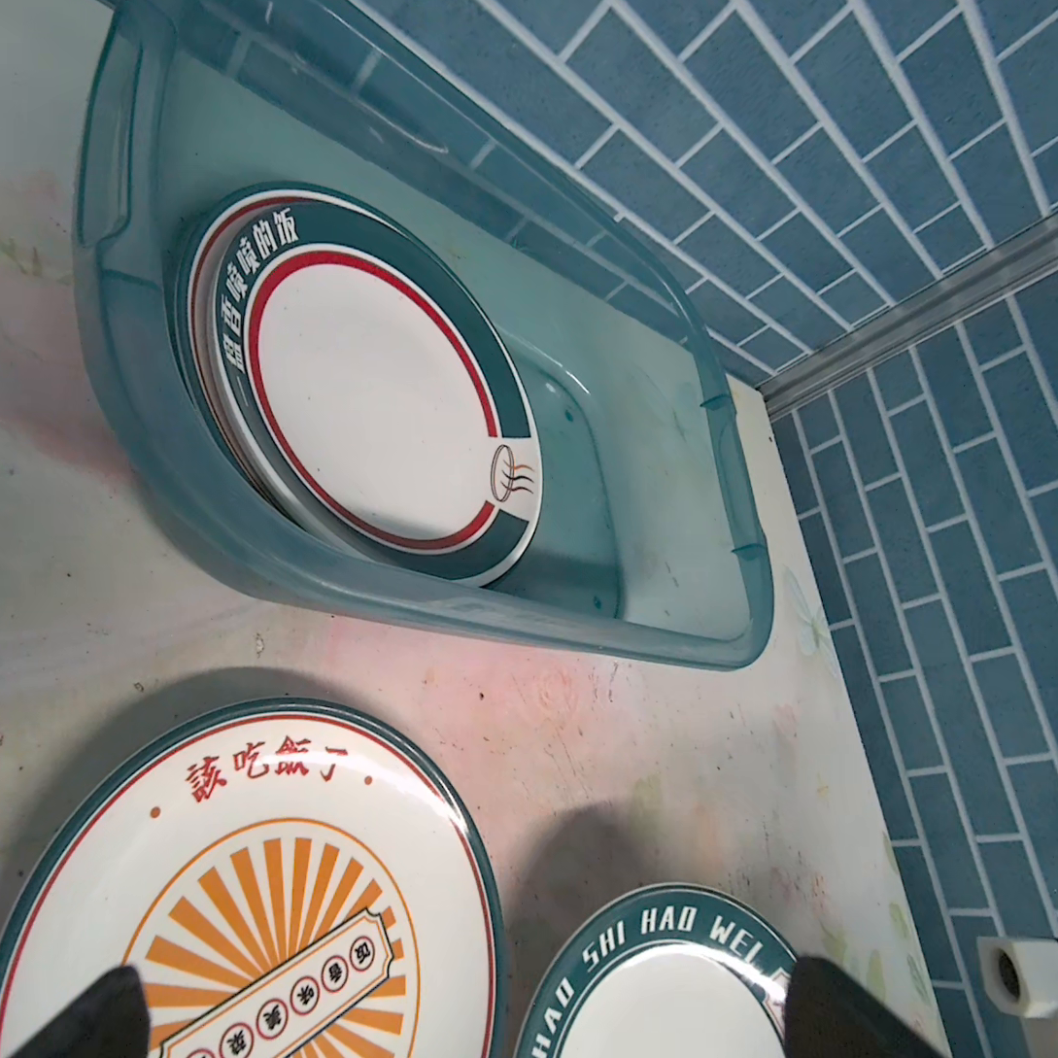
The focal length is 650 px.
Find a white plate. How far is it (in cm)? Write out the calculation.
Location: (271, 864)
Edges: (10, 921), (500, 921)
Size in the image = 500 - 10 = 490 px
Physical size: about 17.2 cm
Distance = focal length * physical size / size in the image = 650 * 17.2 / 490 = 22.8 cm
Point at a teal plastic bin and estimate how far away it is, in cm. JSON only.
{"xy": [252, 83], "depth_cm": 34.4}
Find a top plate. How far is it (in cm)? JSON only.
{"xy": [349, 358], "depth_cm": 31.2}
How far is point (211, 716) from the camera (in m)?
0.224
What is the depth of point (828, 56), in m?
0.412
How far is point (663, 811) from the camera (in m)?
0.401
